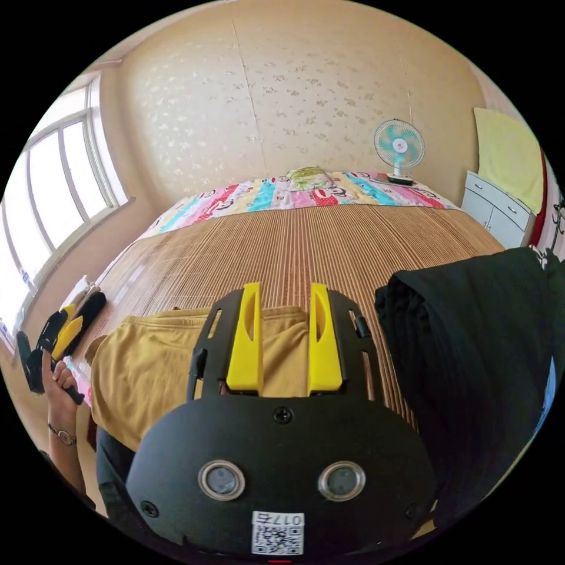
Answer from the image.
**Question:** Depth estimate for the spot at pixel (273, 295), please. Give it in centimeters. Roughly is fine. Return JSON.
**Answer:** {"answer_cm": 39}

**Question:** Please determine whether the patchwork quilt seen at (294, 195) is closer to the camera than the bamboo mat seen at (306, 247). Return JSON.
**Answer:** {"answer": false}

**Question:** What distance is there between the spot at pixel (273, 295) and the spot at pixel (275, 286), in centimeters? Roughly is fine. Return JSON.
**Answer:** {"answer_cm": 3}

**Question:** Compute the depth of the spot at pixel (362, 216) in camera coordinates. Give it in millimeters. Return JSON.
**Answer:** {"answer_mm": 630}

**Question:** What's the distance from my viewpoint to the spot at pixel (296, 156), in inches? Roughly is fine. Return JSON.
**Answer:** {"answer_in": 48}

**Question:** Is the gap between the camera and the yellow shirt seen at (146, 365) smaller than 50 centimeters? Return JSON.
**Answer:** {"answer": true}

